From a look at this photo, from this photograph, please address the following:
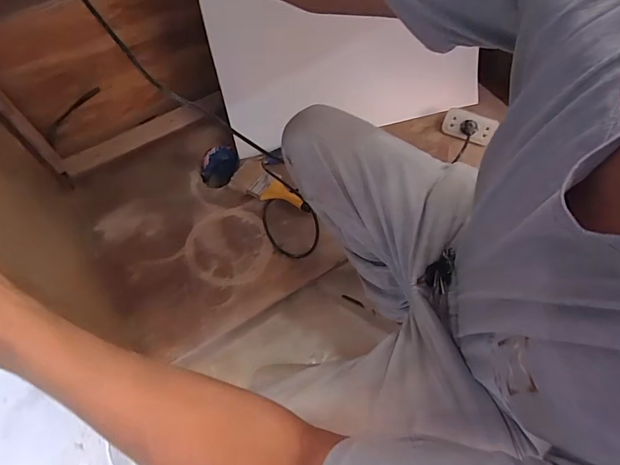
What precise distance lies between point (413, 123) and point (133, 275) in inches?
27.23

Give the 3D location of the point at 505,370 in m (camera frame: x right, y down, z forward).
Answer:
(0.127, 0.090, 0.256)

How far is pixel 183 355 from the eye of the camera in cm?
69.9

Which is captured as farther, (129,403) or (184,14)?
(184,14)

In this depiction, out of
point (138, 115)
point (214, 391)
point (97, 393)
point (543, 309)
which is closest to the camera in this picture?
point (543, 309)

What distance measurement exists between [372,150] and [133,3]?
585mm

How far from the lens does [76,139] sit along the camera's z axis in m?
0.878

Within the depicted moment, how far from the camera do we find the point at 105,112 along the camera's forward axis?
881mm

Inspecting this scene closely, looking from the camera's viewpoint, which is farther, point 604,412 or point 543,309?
point 543,309

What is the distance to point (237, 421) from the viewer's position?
26.1 cm

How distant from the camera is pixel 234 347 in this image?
772mm

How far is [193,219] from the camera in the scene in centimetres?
83.4

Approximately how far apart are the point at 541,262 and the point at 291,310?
650 mm

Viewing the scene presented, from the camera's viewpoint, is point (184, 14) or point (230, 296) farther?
point (184, 14)

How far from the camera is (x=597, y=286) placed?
18.5 cm

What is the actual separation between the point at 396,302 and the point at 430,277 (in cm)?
21.3

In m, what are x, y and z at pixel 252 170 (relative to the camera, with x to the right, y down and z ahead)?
(-0.124, -0.133, 0.846)

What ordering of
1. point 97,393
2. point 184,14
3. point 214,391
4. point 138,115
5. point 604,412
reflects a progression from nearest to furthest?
point 604,412
point 97,393
point 214,391
point 184,14
point 138,115

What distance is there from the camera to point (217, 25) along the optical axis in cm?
68.4

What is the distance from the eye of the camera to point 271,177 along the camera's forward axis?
82.9 centimetres

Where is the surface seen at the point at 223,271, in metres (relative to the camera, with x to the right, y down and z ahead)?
(-0.166, 0.075, 0.762)

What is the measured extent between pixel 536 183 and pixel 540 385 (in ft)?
0.371

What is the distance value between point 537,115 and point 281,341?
2.186ft
